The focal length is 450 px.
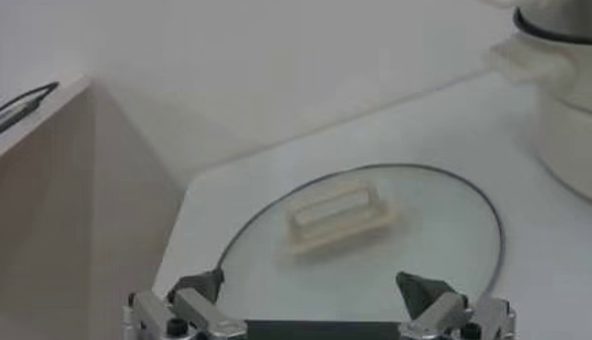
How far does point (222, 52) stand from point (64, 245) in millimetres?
456

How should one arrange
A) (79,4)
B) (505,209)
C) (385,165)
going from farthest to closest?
(79,4), (385,165), (505,209)

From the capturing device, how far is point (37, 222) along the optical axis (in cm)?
76.2

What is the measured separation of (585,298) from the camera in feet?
1.005

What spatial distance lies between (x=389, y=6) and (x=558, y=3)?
1.124 ft

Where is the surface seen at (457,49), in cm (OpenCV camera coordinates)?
(23.3, -17.4, 64.3)

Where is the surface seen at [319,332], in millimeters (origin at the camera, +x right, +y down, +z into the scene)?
(8, 57, 157)

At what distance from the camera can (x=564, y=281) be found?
32.3cm

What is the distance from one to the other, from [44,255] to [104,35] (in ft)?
1.388

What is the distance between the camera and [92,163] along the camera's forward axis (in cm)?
71.5

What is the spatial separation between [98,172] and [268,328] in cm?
64.8

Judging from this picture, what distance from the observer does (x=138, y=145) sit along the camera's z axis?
0.704 m

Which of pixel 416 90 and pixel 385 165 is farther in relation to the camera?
pixel 416 90

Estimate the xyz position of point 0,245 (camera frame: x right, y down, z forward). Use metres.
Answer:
(-0.524, 0.134, 0.781)

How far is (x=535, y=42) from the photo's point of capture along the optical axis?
33.7cm

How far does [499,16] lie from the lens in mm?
622

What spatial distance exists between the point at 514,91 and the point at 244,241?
1.295ft

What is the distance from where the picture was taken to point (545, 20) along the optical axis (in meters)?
0.325

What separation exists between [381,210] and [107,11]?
469 millimetres

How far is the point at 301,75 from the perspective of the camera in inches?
25.83

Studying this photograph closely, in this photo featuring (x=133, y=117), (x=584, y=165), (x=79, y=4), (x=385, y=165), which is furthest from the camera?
(x=133, y=117)

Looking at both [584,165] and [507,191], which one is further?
[507,191]

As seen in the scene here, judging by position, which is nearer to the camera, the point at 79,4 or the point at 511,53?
the point at 511,53
